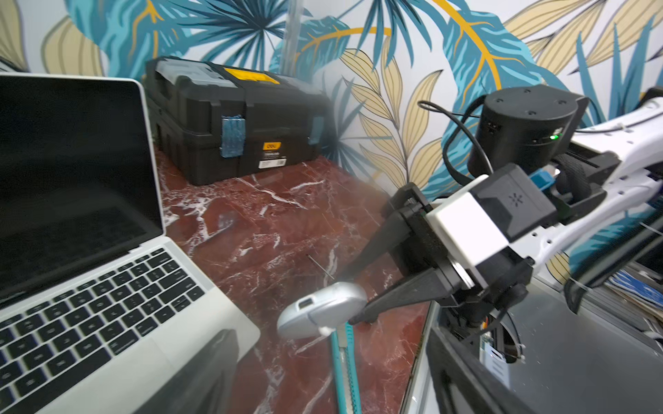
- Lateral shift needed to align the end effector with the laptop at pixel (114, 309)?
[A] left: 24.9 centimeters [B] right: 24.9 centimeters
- [A]
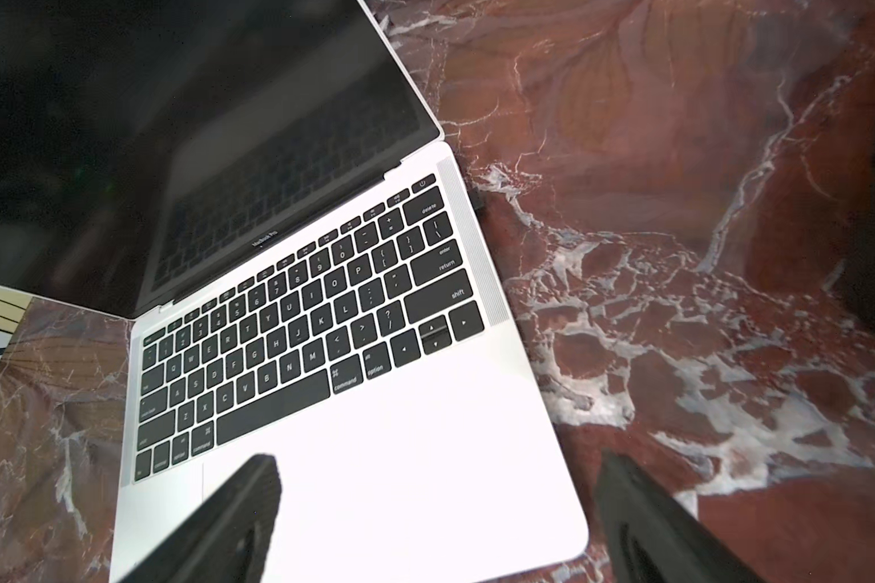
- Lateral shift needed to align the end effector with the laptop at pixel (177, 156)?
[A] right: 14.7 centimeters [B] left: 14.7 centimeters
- [B]
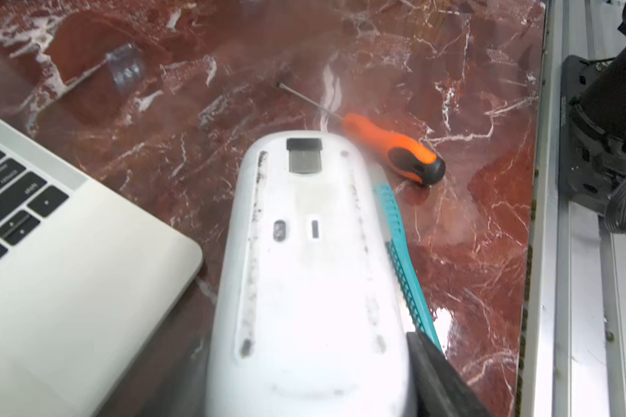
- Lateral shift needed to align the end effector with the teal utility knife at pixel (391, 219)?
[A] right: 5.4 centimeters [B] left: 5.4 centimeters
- [A]
